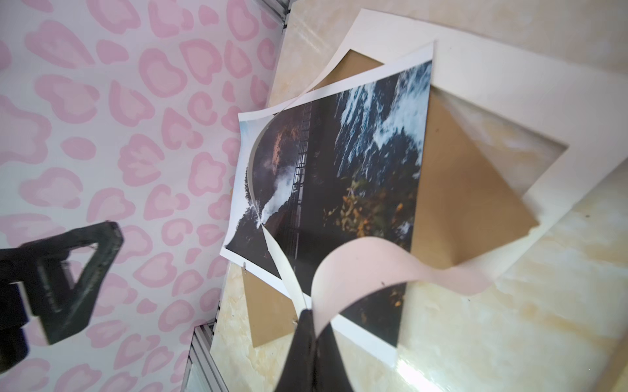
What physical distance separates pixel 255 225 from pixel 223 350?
250 mm

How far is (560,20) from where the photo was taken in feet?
0.568

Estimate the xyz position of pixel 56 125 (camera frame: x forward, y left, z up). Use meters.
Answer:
(0.321, 0.374, 0.099)

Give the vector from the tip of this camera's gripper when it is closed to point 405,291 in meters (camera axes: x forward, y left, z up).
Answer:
(0.130, -0.097, -0.040)

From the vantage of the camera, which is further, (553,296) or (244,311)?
(244,311)

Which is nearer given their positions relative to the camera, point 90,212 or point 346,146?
point 346,146

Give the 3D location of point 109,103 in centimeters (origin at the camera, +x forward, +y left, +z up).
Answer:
(35.3, 32.6, 14.2)

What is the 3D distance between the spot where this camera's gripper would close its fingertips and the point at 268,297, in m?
0.302

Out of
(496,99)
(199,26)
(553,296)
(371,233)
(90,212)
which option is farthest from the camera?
(199,26)

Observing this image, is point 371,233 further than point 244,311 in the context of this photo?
No

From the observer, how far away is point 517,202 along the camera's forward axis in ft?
0.577

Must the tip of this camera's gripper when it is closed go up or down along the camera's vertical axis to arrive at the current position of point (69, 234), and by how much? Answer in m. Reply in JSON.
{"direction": "up", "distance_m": 0.028}

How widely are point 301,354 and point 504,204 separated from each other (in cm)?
20.2

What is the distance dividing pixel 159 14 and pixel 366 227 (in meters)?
0.466

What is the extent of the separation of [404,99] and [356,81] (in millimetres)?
81

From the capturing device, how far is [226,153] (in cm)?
49.8

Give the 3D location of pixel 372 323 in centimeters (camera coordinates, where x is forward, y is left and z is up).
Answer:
(24.4, -6.7, -13.2)

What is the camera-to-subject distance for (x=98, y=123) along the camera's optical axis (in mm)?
350

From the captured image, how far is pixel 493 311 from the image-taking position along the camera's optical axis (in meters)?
0.178

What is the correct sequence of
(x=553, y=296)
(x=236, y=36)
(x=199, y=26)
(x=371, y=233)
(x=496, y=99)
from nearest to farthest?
(x=553, y=296) → (x=496, y=99) → (x=371, y=233) → (x=199, y=26) → (x=236, y=36)

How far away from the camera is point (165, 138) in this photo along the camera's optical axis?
415 mm

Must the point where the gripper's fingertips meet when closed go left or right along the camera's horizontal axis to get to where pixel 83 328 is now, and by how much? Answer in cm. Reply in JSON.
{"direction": "left", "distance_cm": 15.6}

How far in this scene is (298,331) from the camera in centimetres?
7.9

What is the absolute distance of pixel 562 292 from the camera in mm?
155

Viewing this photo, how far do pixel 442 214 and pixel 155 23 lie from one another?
508 millimetres

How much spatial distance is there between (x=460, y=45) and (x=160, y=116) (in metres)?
0.463

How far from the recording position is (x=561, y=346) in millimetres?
152
